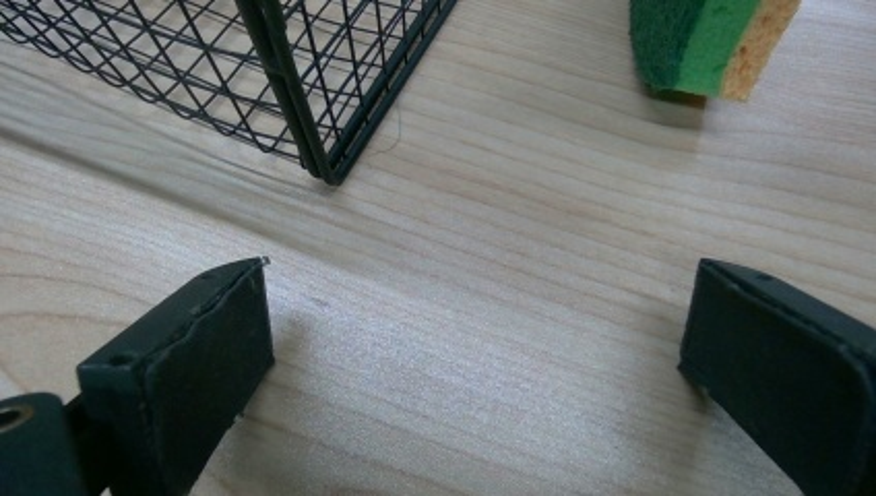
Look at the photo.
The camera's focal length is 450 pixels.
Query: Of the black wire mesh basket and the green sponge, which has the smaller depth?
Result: The green sponge
